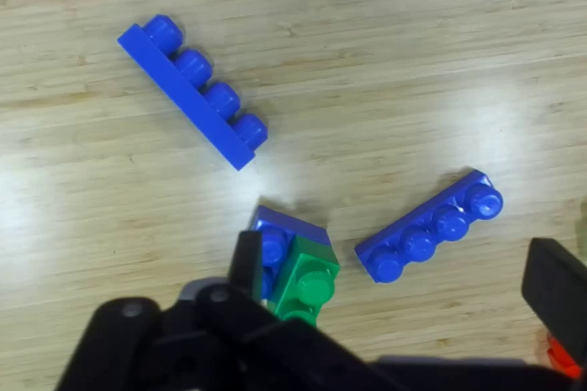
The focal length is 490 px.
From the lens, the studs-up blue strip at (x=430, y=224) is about 0.404 m away.
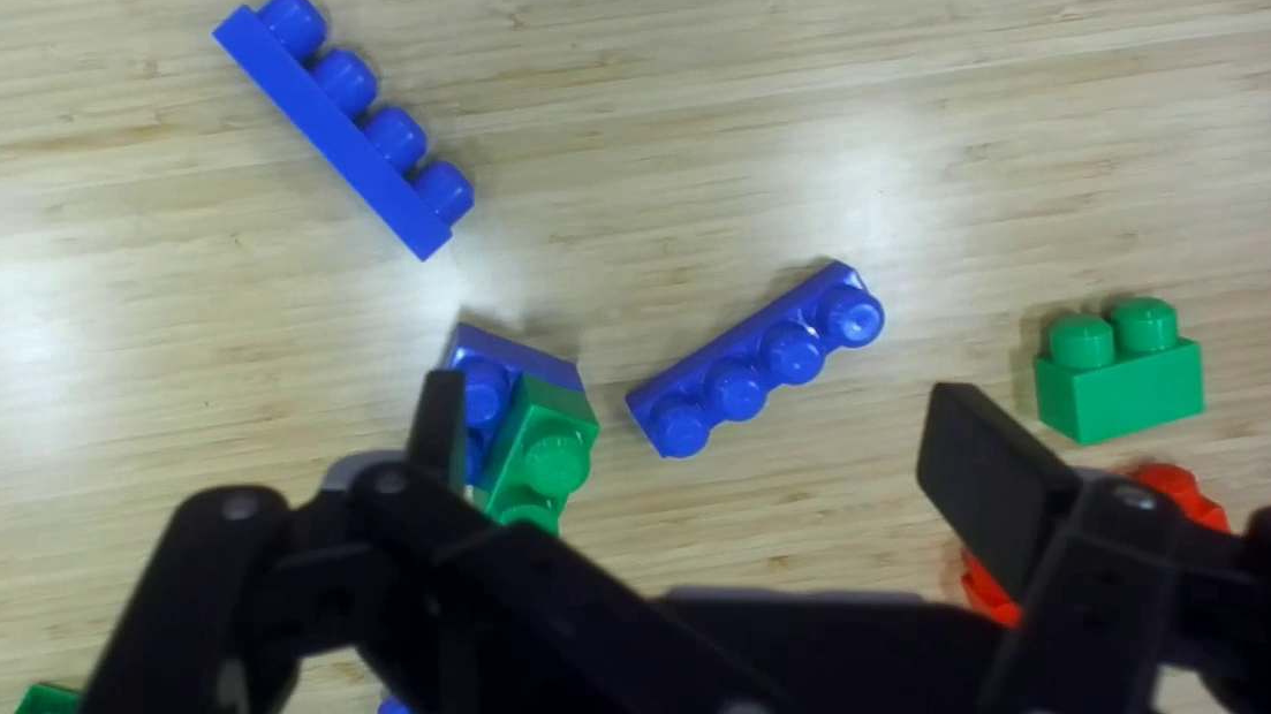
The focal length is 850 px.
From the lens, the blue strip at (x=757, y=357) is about 0.403 m away.
